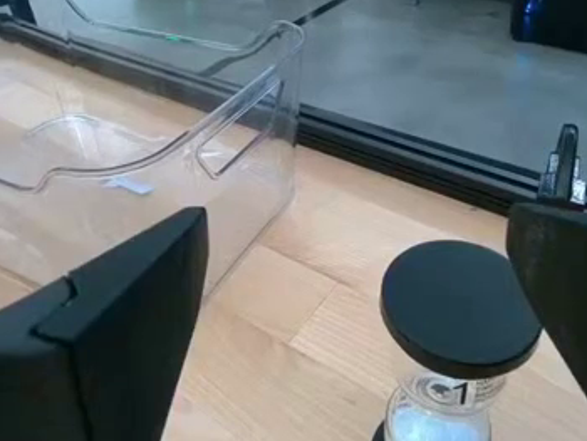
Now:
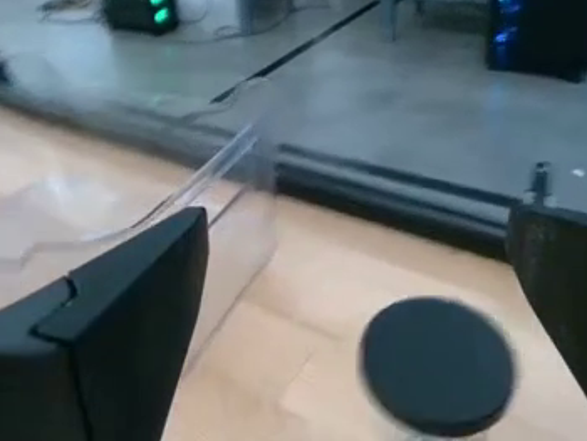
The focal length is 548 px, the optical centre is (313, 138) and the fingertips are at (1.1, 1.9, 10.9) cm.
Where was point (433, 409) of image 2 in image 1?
[454, 349]
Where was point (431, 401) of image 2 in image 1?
[453, 341]
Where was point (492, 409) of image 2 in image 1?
[512, 355]
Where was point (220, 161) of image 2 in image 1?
[236, 104]
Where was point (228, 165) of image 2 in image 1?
[244, 109]
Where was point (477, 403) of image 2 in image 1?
[496, 348]
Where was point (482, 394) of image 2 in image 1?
[501, 340]
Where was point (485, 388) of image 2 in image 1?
[504, 335]
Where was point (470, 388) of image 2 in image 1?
[488, 335]
